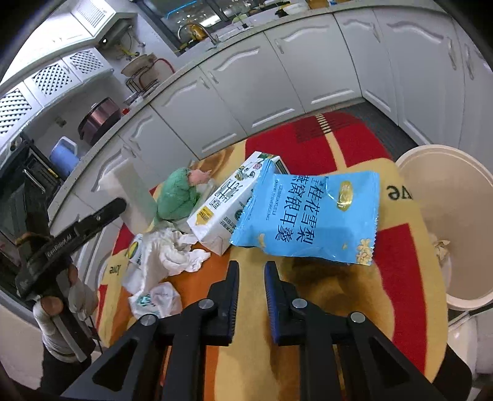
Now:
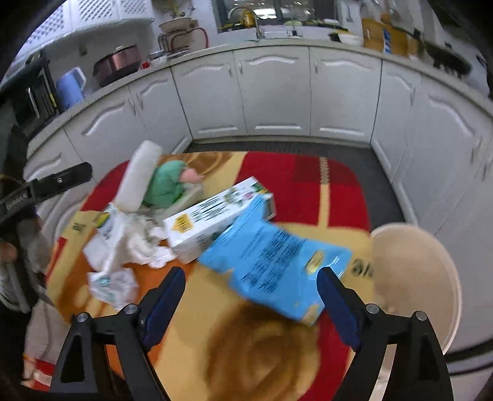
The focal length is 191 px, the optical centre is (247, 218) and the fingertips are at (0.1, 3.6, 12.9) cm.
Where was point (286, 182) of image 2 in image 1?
[291, 145]
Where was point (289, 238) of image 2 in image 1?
[308, 180]
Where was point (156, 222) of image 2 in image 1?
[182, 231]
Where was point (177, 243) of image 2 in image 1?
[203, 235]
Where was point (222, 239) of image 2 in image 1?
[245, 212]
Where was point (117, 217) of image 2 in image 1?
[144, 240]
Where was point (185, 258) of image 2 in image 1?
[217, 248]
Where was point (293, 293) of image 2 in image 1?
[336, 236]
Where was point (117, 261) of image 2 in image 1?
[153, 277]
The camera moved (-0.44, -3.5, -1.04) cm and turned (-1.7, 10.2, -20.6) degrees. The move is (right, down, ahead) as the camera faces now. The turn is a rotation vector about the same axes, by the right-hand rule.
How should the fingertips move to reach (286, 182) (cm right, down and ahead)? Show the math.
Match in image 1: (291, 145)
Lens distortion: small
With the camera's turn undone = (291, 145) rotated by (1.7, -10.2, 20.6) degrees = (280, 155)
Parallax in y = 155 − 182 = -27 px
Pixels from centre = 155 − 218 = -63 px
Depth = (focal length × move down − pixels from centre × move ahead) / parallax = (191 × (-3.5) − (-63) × (-1.04)) / (-27) = (-668.5 − 65.52) / (-27) = -734.02 / (-27) = 27.2 cm
Right of the camera ≈ 5.6 cm
Down from the camera ≈ -5.4 cm
Offset = (right, down, depth) − fingertips = (5.6, -5.4, 27.2) − (0.1, 3.6, 12.9) = (5.5, -9.0, 14.3) cm
Would the fingertips close on that exact spot? no
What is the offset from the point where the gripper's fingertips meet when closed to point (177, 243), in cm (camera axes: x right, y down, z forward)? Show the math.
Match in image 1: (203, 235)
Lens distortion: small
With the camera's turn undone = (203, 235) rotated by (1.7, -10.2, 20.6) degrees = (164, 206)
Parallax in y = 206 − 243 = -37 px
Pixels from centre = 206 − 218 = -12 px
Depth = (focal length × move down − pixels from centre × move ahead) / parallax = (191 × (-3.5) − (-12) × (-1.04)) / (-37) = (-668.5 − 12.48) / (-37) = -680.98 / (-37) = 18.4 cm
Right of the camera ≈ -7.2 cm
Down from the camera ≈ 2.5 cm
Offset = (right, down, depth) − fingertips = (-7.2, 2.5, 18.4) − (0.1, 3.6, 12.9) = (-7.3, -1.1, 5.5) cm
Would the fingertips close on that exact spot? no
